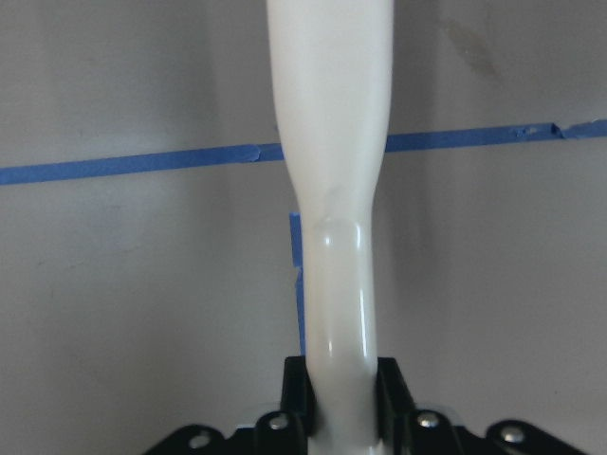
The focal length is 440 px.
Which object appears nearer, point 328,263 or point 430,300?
point 328,263

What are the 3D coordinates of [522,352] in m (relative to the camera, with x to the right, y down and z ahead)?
(0.141, 0.080, 0.286)

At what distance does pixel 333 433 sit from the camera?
140 mm

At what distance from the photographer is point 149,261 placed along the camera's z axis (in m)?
0.27

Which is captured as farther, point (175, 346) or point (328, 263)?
point (175, 346)

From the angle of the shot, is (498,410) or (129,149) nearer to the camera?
(129,149)

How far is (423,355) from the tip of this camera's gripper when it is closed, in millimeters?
142

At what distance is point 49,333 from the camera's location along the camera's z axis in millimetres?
277

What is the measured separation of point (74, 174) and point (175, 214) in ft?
0.20

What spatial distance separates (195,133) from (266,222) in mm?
66

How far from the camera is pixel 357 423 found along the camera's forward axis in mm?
141

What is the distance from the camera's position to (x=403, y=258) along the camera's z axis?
0.27 metres

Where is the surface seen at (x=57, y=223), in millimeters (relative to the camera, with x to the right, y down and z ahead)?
(-148, -4, 262)

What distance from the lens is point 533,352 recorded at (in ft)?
0.94

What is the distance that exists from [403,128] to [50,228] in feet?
0.71

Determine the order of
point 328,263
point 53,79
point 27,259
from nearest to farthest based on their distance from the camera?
point 328,263, point 53,79, point 27,259

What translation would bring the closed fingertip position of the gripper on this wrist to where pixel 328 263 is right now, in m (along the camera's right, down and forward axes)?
(-0.005, -0.047, -0.018)

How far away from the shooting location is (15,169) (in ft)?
0.84

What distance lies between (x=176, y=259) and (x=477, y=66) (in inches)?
8.21

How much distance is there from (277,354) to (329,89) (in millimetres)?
192

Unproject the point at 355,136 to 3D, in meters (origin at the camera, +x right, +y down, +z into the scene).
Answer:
(0.016, -0.030, 0.142)

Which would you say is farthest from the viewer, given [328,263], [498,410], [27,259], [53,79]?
[498,410]

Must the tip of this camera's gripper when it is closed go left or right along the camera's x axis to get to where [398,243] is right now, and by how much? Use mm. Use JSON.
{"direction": "right", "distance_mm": 44}

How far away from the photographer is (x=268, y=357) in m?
0.28

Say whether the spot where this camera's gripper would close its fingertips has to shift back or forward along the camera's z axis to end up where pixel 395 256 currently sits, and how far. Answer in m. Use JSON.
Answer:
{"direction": "forward", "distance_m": 0.111}

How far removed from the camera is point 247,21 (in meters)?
0.24

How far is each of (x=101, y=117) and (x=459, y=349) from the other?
0.855 feet
